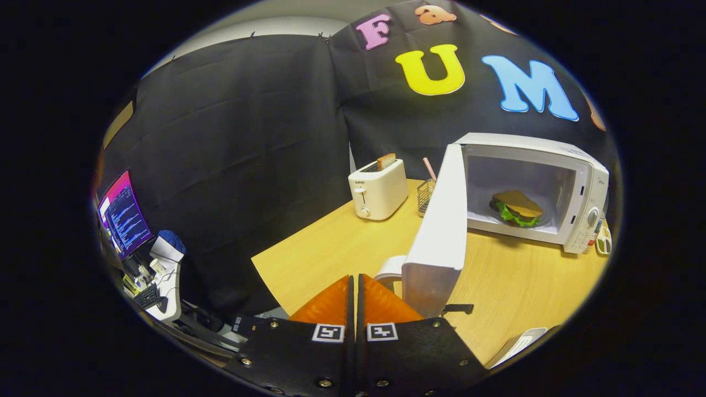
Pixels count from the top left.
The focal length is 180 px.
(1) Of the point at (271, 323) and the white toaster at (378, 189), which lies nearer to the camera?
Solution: The point at (271, 323)
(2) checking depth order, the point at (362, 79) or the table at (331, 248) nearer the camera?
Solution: The table at (331, 248)
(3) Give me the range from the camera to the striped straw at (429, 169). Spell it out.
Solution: Fifty-six centimetres
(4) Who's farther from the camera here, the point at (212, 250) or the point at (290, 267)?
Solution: The point at (212, 250)
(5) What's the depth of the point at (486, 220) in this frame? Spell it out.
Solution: Thirty-five centimetres
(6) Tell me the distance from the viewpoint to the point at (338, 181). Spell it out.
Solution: One hundred seven centimetres
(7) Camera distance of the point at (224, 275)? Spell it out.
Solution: Seventy centimetres
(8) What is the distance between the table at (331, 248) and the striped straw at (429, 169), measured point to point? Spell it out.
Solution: Forty-two centimetres
